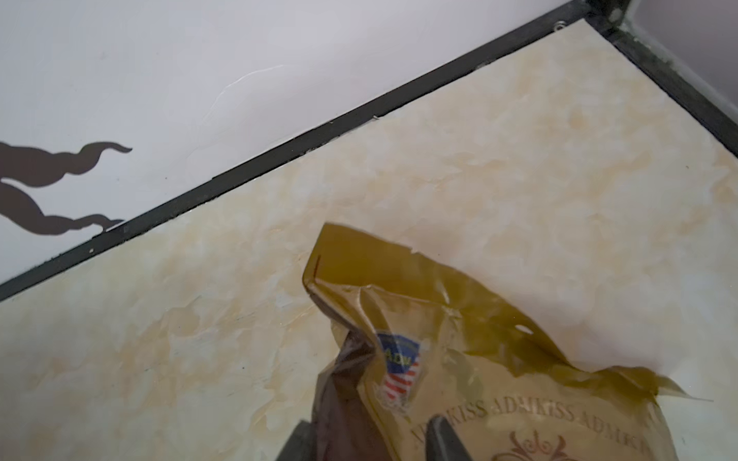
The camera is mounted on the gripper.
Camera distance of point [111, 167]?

343 mm

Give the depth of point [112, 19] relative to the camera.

259 mm

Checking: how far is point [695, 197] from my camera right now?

244 mm

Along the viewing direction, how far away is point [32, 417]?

282 mm

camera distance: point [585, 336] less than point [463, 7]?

yes

